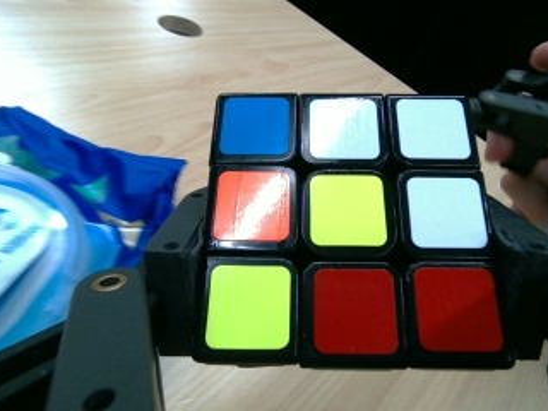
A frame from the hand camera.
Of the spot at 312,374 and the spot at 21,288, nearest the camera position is the spot at 21,288.
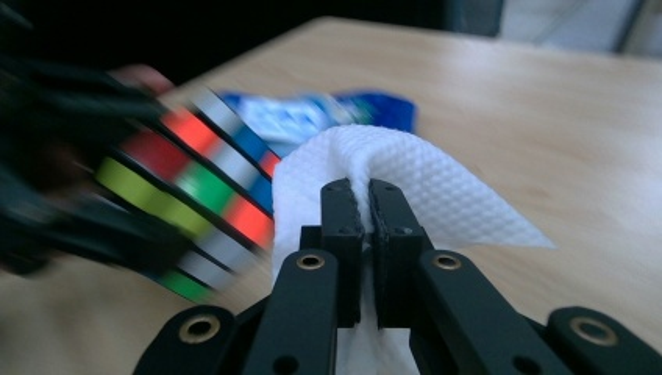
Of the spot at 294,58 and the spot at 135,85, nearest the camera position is the spot at 135,85.
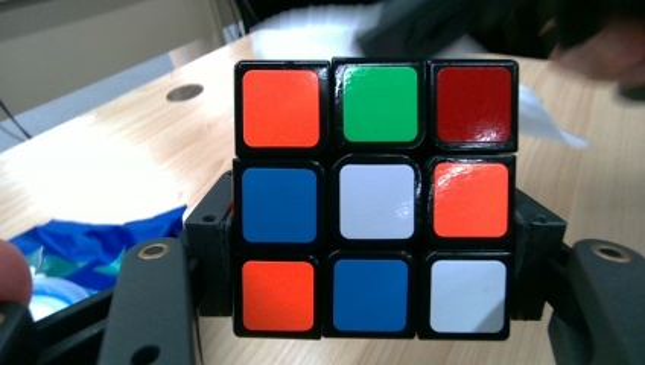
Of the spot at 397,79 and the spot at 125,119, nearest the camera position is the spot at 397,79.
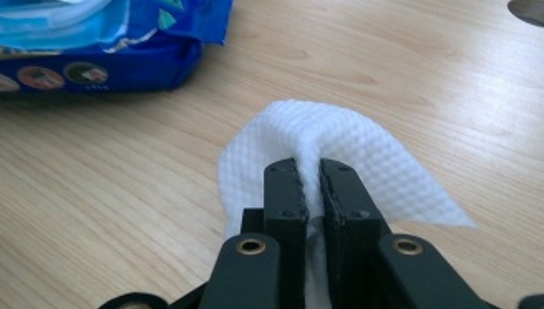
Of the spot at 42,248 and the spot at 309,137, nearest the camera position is the spot at 309,137.
